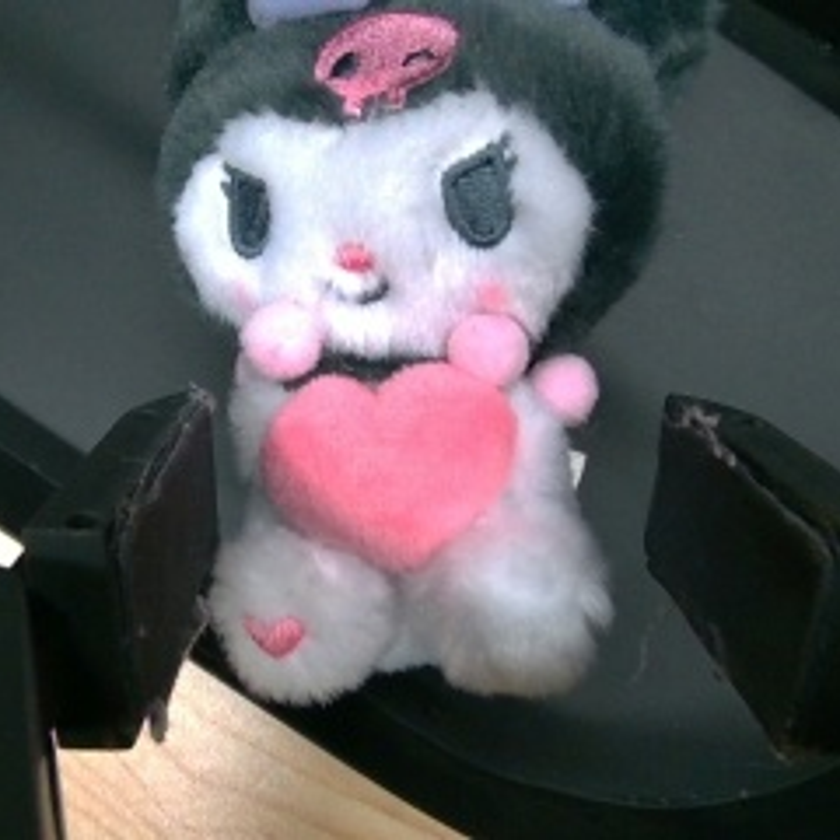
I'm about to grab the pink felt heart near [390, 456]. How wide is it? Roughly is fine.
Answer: Roughly 3 centimetres
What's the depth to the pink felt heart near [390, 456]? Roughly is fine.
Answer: Roughly 9 centimetres
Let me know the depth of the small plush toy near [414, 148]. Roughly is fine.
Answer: Roughly 9 centimetres
